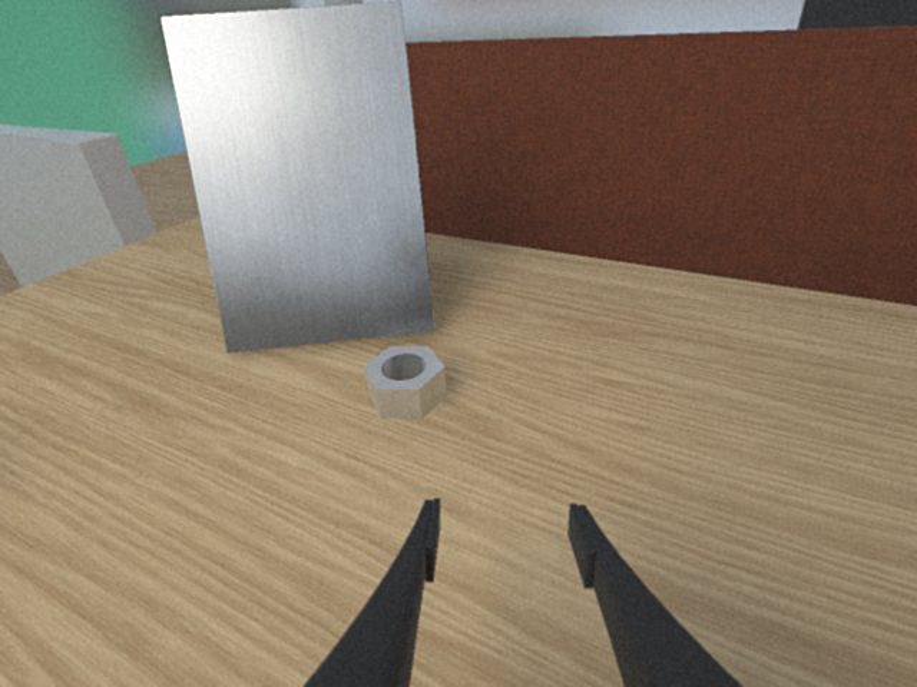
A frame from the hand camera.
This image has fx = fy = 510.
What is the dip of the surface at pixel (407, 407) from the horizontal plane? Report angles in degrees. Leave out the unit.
90
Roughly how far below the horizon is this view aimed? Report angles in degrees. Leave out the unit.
34
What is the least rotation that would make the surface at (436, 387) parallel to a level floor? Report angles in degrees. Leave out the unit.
89
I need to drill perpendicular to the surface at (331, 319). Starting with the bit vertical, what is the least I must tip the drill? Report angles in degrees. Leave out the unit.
69
